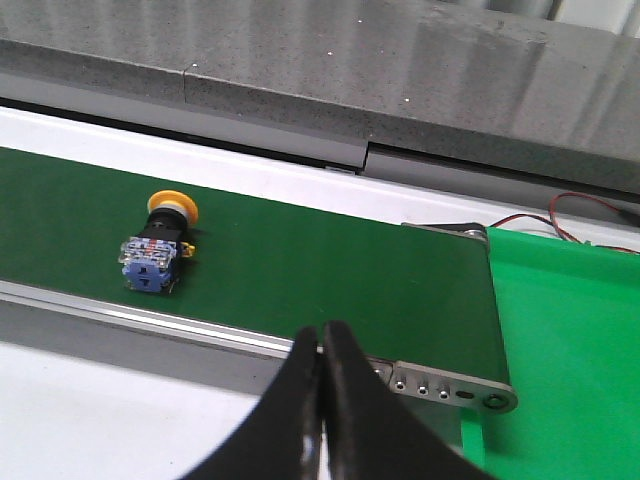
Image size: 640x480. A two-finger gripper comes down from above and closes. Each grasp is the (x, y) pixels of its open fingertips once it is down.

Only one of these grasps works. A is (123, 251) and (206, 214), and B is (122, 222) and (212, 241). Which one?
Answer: B

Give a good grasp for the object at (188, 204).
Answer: [[110, 277], [200, 216]]

